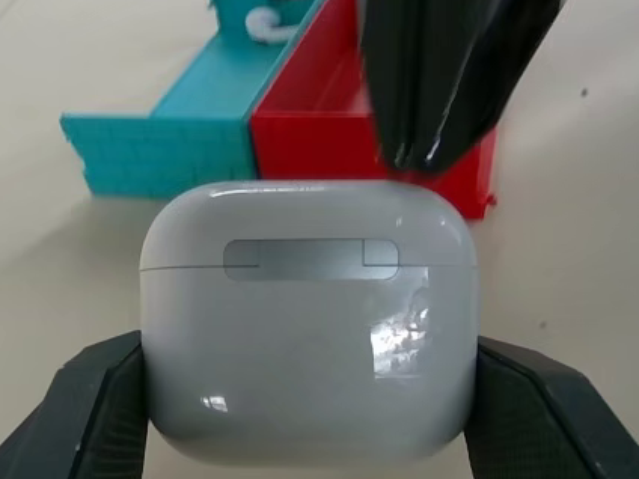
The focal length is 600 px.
Operator: Do you know how wide the white case is? Answer in a sentence.
Robot: The physical width of the white case comes out to 51 millimeters.
Operator: Check which of the red tray located at (321,94) and the white case is farther from the camera. Answer in a sentence.
Robot: For the red tray located at (321,94) versus the white case, the deeper object is the red tray.
Operator: What distance is there between the white case located at (312,305) and the red tray located at (321,94)? Answer in a sentence.
Robot: Measured in 3D, the distance from the white case located at (312,305) to the red tray located at (321,94) is 226 millimeters.
